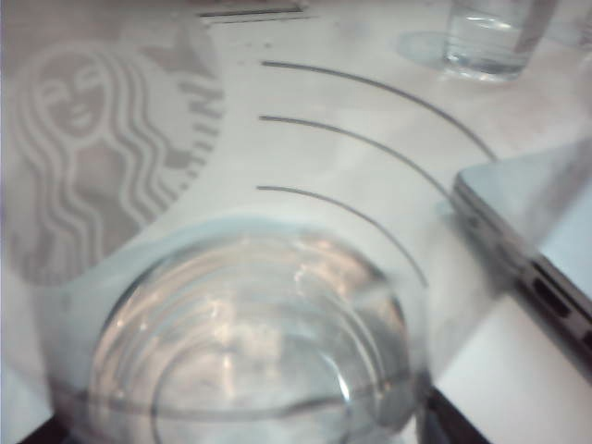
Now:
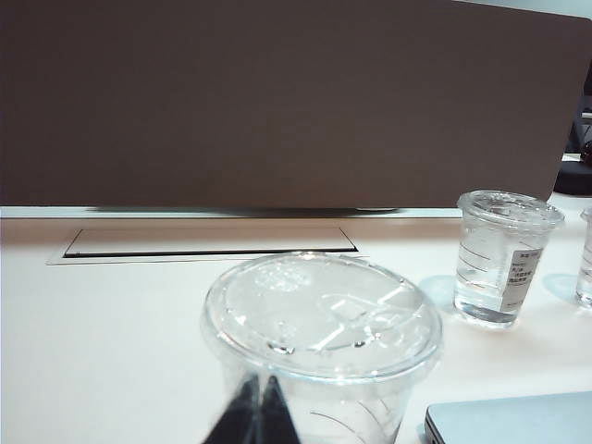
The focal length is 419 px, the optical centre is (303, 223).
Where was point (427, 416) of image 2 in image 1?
[459, 184]
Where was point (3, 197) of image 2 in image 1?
out of view
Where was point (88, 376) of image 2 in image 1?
out of view
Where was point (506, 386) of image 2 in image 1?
[534, 142]
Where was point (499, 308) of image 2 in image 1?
[512, 48]
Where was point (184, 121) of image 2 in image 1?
out of view
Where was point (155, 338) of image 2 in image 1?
out of view
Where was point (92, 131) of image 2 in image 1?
out of view
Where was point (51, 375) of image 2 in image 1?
out of view
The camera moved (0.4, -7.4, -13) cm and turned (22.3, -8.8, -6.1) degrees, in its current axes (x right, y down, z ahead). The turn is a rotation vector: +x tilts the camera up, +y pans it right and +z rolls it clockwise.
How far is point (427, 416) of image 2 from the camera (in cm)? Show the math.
In image 1: (459, 184)
Lens distortion: small
Without the rotation = (459, 184) rotated by (-22.3, 8.8, 6.1) degrees = (543, 378)
Parallax in x = 543 - 427 = 116 px
Pixels from centre = 543 - 303 = 240 px
Depth = (focal length * move right - pixels from centre * move ahead) / parallax = (419 * 0.4 - 240 * (-13)) / 116 = (167.6 - (-3120)) / 116 = 3287.6 / 116 = 28.3 cm
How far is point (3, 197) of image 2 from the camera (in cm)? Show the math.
In image 1: out of view, so can't triangulate
Depth ~ 58.6 cm
